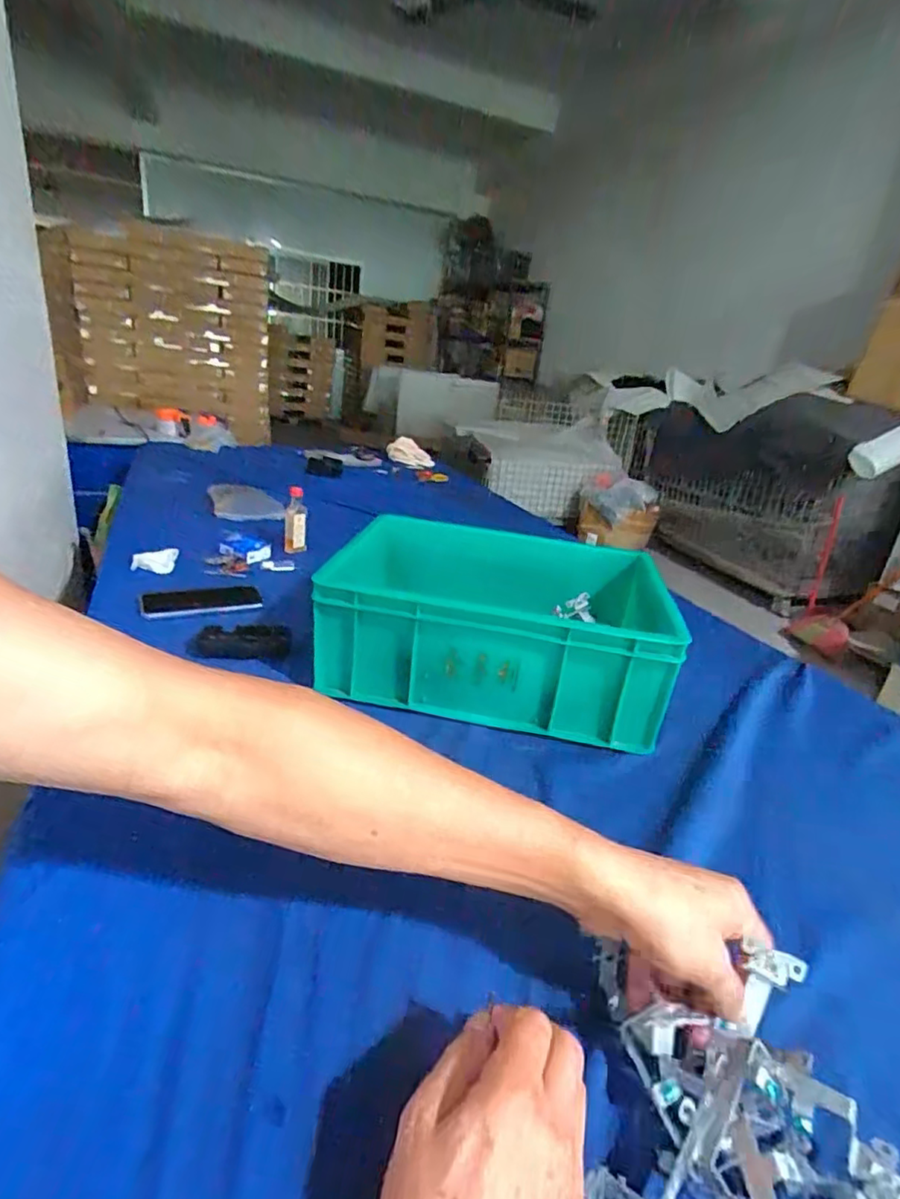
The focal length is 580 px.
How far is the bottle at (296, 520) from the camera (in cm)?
110.5
